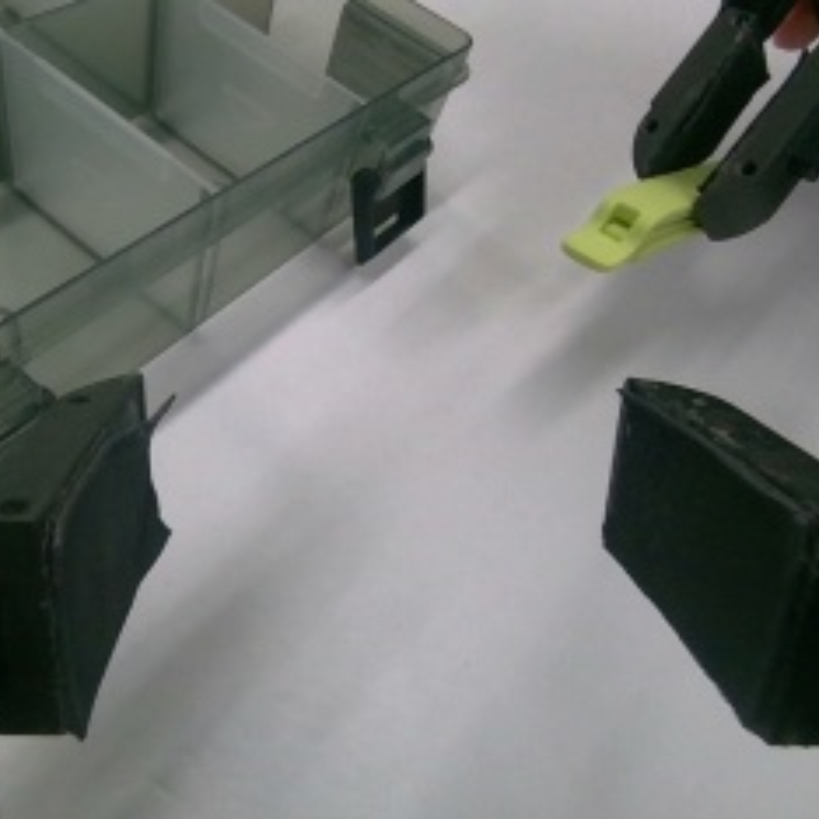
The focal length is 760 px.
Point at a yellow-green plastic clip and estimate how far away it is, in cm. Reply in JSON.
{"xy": [642, 218], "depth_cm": 15.9}
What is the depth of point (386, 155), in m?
0.175
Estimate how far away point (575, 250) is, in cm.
15.9
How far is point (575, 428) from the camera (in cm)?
18.4
